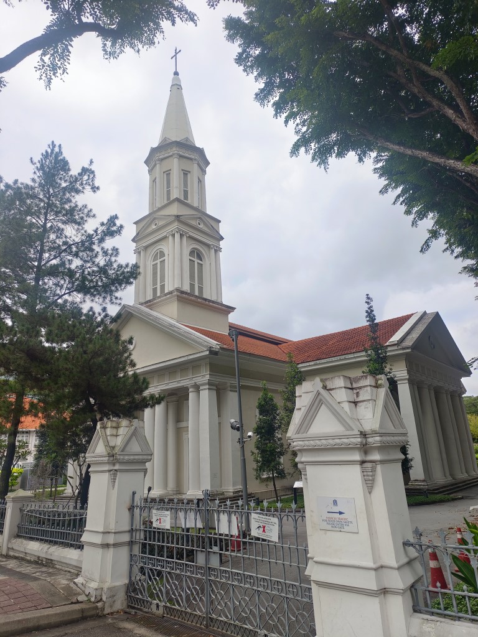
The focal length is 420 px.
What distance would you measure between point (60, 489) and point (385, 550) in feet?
122

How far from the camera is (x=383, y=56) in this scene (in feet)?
34.0

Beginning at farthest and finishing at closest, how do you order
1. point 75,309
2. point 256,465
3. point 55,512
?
point 256,465 > point 75,309 > point 55,512

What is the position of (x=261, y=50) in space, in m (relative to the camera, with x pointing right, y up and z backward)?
(0.65, 7.72, -11.97)

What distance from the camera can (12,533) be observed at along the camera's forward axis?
365 inches

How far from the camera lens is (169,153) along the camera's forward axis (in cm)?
2577

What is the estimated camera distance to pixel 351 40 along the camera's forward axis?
987 cm

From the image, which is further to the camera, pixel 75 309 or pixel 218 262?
pixel 218 262

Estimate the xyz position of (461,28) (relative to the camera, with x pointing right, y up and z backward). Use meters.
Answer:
(4.72, 6.16, -8.81)

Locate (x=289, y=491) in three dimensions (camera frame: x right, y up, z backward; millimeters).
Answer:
(2472, -8448, -20234)

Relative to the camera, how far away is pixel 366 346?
19906 millimetres

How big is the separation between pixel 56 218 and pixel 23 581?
12.4 m

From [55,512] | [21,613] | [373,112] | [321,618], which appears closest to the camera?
[321,618]

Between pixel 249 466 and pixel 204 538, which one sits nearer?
pixel 204 538

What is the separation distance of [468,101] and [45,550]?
13.5 meters

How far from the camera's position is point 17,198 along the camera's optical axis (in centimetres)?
1481

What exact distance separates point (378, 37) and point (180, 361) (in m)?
14.1

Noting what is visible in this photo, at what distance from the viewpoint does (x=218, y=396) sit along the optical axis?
1933 centimetres

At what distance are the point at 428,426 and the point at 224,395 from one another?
9907mm

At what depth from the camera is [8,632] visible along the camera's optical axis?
16.5 ft

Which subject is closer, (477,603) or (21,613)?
(477,603)

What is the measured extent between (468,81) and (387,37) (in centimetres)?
215

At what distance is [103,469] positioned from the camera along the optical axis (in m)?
6.59
